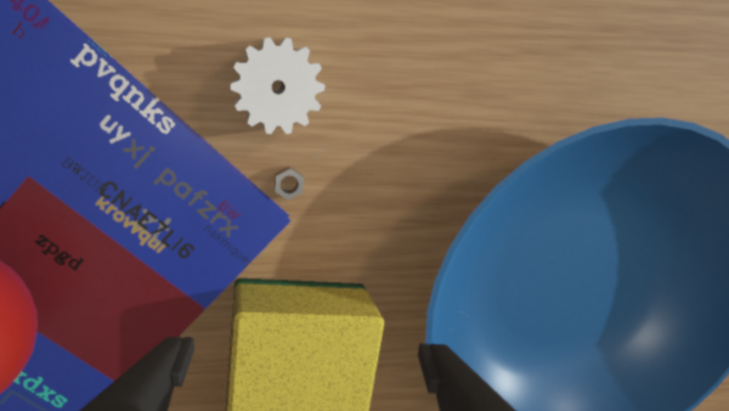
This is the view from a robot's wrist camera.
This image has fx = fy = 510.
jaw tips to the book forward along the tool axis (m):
0.100
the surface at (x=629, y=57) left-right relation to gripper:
right
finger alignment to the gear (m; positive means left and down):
(0.015, -0.052)
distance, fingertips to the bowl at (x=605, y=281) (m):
0.225
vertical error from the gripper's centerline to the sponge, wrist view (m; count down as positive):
0.069
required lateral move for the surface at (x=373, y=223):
right
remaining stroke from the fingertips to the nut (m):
0.121
